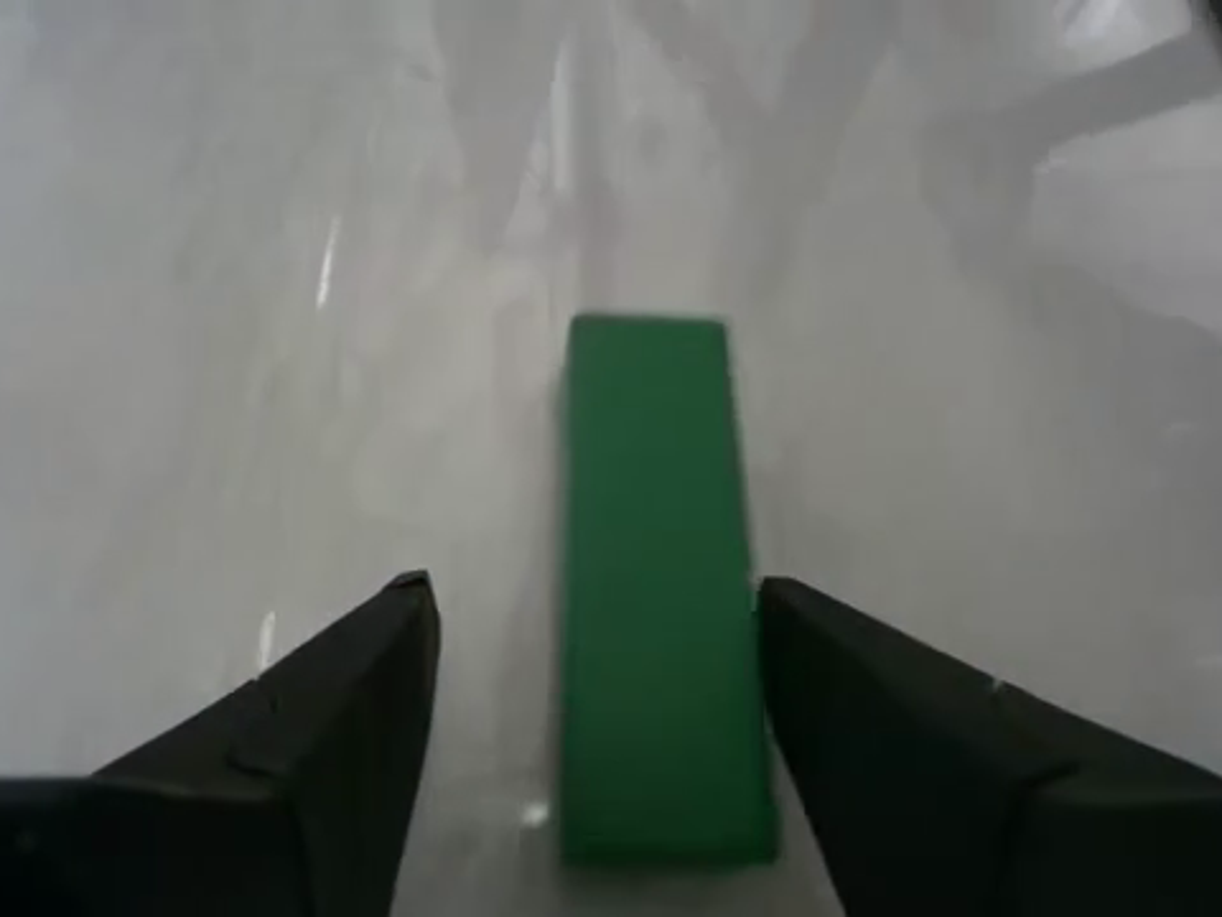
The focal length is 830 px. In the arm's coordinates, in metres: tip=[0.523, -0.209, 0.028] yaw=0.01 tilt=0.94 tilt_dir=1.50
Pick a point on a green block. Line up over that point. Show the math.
Green block: at (663, 750)
Going straight down, the gripper lands at: (603, 609)
Gap right in the image ≈ 0.006 m
Gap up in the image ≈ -0.018 m
Image right, in the arm's axes = (cos(yaw), sin(yaw)) = (cos(0.01), sin(0.01)) = (1.000, 0.010)
Image up, in the arm's axes = (-sin(yaw), cos(yaw)) = (-0.010, 1.000)
Move = gap right * image right + gap up * image up = 0.006 * (1.000, 0.010) + (-0.018) * (-0.010, 1.000) = (0.006, -0.018) m
New position = tip + move = (0.523, -0.209) + (0.006, -0.018) = (0.529, -0.227) m
Length of the move = sqrt(0.006^2 + (-0.018)^2) = 0.019 m
Already lined up (within 0.02 m)? 0.019 < 0.02, so yes
